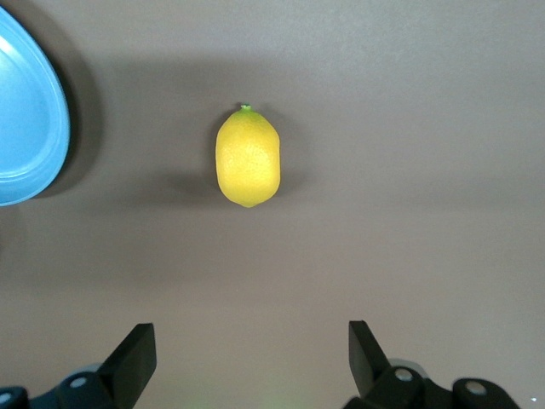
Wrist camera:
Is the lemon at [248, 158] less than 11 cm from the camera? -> no
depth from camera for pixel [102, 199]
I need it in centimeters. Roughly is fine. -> 35 cm
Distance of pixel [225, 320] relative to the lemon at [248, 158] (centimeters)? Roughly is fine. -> 24 cm
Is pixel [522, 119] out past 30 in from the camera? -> no
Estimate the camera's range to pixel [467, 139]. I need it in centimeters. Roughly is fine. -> 33 cm
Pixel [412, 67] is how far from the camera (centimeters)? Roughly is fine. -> 30 cm
